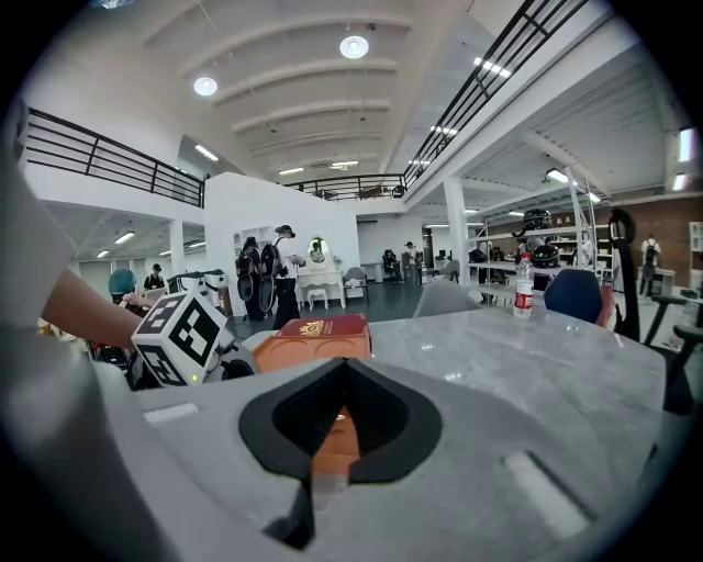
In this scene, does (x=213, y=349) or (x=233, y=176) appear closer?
(x=213, y=349)

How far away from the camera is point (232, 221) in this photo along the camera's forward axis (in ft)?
10.911

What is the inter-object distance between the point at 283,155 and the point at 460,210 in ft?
22.248

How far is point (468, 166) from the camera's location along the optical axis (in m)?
2.071

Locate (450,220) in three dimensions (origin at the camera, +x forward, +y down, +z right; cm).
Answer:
(272.6, -102.8, 190.2)

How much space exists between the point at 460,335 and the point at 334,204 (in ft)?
11.800

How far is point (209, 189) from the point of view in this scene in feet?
10.718

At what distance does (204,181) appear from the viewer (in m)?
3.404

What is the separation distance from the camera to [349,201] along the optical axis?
4.514 meters

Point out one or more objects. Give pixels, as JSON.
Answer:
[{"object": "black balcony railing", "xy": [99, 150]}]

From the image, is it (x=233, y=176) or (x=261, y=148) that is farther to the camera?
(x=261, y=148)

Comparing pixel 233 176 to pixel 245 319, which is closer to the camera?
pixel 245 319

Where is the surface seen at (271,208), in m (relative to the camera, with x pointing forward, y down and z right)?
(3.367, -1.501, -1.713)

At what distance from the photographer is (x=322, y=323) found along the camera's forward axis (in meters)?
0.528

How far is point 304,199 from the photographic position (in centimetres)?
342.4

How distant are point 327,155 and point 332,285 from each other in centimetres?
597.2

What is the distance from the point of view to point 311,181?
16.254 feet

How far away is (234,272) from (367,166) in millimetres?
6623
